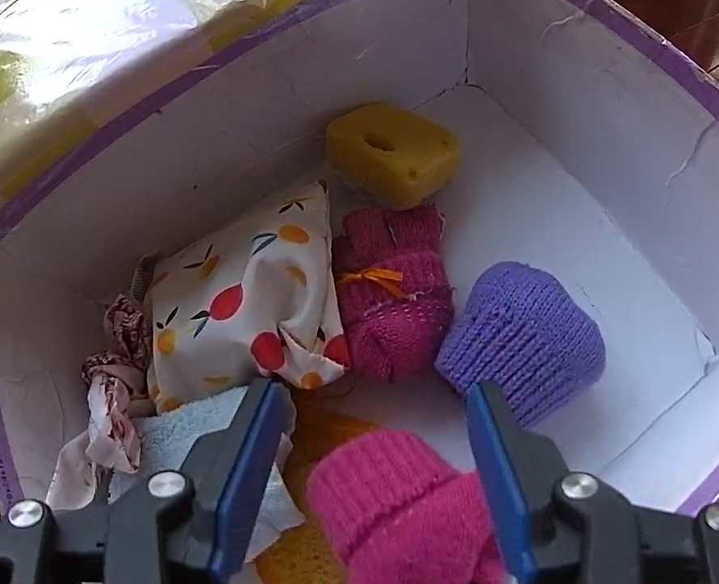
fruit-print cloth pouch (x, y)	(240, 304)
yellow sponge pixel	(394, 159)
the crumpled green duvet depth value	not found
